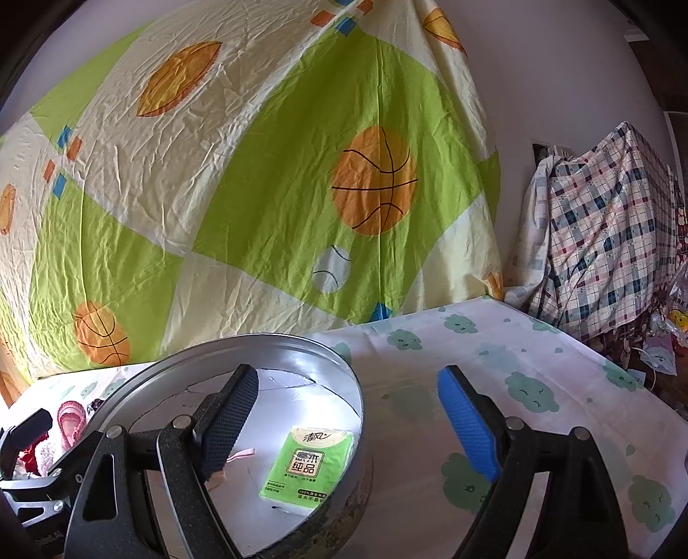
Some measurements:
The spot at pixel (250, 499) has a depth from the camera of 5.6 inches.
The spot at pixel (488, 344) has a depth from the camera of 11.8 inches.
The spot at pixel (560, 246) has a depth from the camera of 14.9 inches.
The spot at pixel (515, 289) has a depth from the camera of 16.5 inches.
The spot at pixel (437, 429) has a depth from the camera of 7.8 inches.
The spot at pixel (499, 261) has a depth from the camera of 15.3 inches.
